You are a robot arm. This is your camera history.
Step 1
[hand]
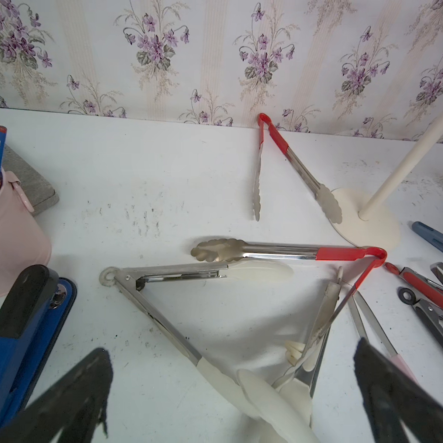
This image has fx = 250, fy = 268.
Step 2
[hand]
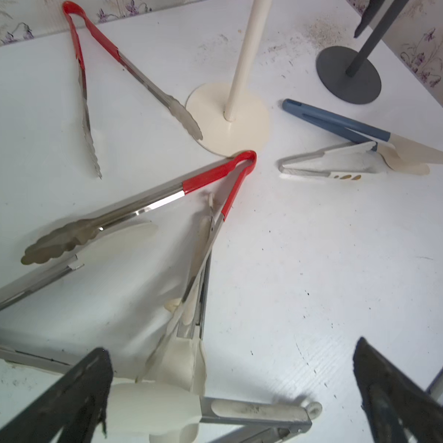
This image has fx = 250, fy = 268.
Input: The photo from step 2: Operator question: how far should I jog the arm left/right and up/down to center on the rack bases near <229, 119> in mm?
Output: 7 millimeters to the left and 41 millimeters up
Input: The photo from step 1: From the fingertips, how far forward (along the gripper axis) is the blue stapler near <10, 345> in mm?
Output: 82 millimeters
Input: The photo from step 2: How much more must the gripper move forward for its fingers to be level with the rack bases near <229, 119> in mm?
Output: 353 millimeters
